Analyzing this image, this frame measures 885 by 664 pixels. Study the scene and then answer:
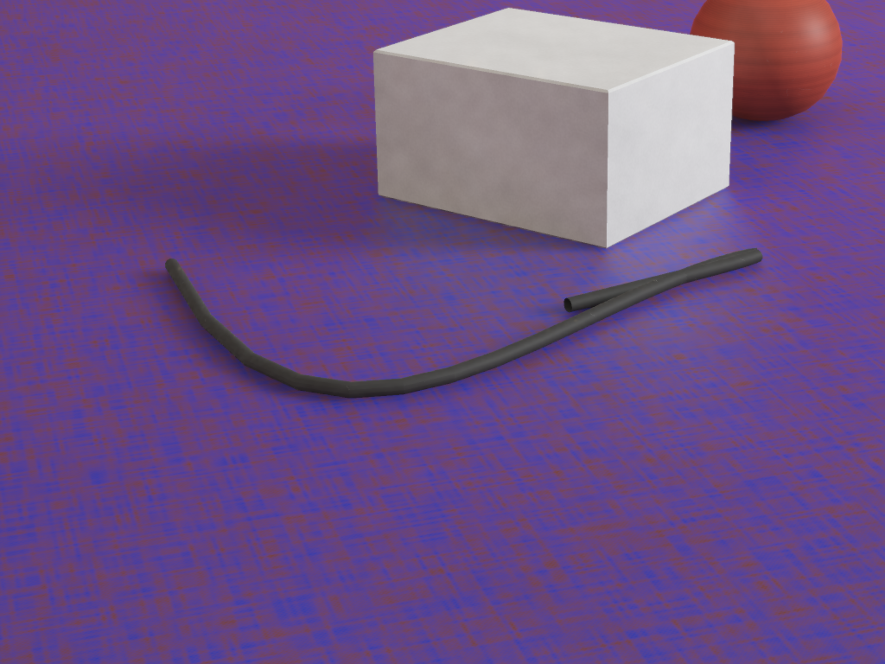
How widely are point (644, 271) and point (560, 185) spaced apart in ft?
0.148

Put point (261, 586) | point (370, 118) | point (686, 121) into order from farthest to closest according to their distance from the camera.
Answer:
point (370, 118) → point (686, 121) → point (261, 586)

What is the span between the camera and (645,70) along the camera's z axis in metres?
0.620

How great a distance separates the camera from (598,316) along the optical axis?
21.92 inches

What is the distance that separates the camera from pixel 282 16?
94.9 cm

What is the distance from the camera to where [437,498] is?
17.97 inches

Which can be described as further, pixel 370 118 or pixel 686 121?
pixel 370 118

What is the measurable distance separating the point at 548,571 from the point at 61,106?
0.447 meters

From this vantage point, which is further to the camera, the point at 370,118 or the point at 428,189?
the point at 370,118

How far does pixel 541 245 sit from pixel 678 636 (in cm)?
24.8

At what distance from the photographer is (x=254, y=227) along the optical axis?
2.121ft

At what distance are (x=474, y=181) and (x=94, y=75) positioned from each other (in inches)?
10.70

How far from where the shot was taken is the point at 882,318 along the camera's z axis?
1.829 feet

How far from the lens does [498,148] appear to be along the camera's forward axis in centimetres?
63.3

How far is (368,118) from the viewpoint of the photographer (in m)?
0.772

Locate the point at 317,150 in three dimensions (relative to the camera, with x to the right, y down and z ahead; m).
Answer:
(-0.049, -0.072, 0.731)

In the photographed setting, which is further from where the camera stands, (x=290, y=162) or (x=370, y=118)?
(x=370, y=118)

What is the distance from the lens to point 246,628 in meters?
0.402

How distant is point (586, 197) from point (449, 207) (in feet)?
0.196

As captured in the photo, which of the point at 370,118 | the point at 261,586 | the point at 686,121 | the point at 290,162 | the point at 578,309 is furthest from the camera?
the point at 370,118

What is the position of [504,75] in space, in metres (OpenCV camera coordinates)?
(0.021, -0.086, 0.622)

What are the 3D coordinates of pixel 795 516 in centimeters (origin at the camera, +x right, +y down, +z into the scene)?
(8.5, 4.4, 44.4)

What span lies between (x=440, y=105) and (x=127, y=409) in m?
0.188
